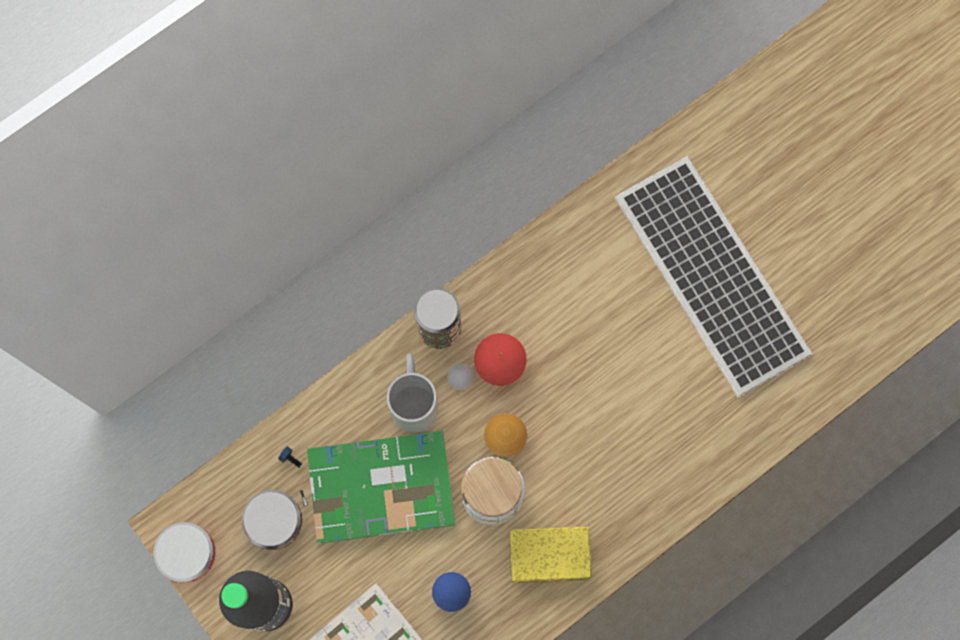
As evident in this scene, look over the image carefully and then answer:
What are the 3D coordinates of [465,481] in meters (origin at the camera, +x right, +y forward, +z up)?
(-0.020, 2.153, -0.227)

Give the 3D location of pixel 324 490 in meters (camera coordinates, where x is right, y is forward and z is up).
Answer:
(-0.227, 2.232, -0.248)

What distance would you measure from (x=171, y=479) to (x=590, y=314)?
1.053 meters

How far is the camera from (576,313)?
7.587 feet

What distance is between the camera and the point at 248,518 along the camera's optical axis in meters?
2.211

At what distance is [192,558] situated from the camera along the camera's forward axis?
2198 millimetres

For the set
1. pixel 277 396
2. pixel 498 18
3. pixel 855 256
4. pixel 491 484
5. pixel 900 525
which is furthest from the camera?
pixel 277 396

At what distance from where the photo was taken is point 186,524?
7.249 feet

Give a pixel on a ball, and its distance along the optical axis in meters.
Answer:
(460, 376), 2.251 meters

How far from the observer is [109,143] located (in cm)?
201.0

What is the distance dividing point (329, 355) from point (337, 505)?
2.692ft

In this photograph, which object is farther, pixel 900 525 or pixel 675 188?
pixel 675 188

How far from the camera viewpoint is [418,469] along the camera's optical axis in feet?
7.344

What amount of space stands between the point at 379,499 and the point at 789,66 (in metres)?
0.928

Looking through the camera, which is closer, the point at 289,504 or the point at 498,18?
the point at 289,504

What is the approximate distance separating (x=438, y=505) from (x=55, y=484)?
106.0cm

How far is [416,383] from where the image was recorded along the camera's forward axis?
225.2cm

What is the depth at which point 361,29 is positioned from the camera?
2.241 metres
